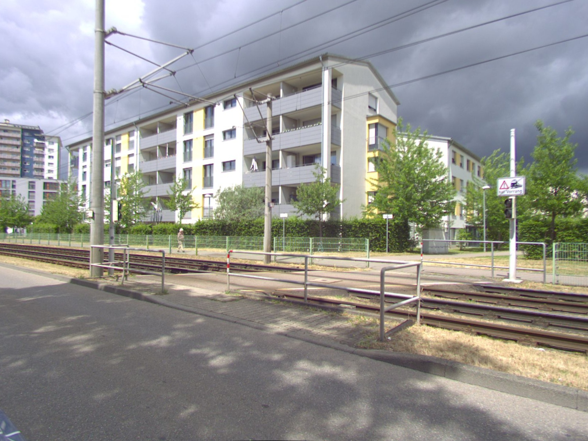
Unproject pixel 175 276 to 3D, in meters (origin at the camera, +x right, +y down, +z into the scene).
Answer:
(-3.65, 1.68, 11.08)

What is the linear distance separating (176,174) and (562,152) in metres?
31.2

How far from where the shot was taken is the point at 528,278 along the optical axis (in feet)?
37.3

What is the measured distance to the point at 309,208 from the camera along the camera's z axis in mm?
21483

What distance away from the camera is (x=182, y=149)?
36.5 m

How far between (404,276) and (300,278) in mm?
3319

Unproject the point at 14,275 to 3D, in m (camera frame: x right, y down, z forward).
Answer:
(-9.20, 1.76, 11.55)

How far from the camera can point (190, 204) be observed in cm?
2969

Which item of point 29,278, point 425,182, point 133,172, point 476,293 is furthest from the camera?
point 133,172

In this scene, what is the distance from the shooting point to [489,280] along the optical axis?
10.6 m

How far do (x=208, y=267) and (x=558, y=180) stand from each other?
53.5 feet

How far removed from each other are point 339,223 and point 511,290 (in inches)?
539

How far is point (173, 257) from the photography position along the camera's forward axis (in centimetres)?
2061

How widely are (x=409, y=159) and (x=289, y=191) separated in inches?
388

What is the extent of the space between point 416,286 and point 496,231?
33.2 m

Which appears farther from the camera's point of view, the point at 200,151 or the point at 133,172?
the point at 133,172

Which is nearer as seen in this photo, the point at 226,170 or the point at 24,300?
the point at 24,300

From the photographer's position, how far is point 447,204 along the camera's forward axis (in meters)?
23.5

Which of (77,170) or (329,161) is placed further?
(77,170)

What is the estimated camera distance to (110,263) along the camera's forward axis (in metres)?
10.5

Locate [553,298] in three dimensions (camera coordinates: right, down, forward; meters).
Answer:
(5.96, 1.76, 8.81)

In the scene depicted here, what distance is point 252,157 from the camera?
101 feet

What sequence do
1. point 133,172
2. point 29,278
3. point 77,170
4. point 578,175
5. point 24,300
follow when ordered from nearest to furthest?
1. point 24,300
2. point 29,278
3. point 578,175
4. point 133,172
5. point 77,170
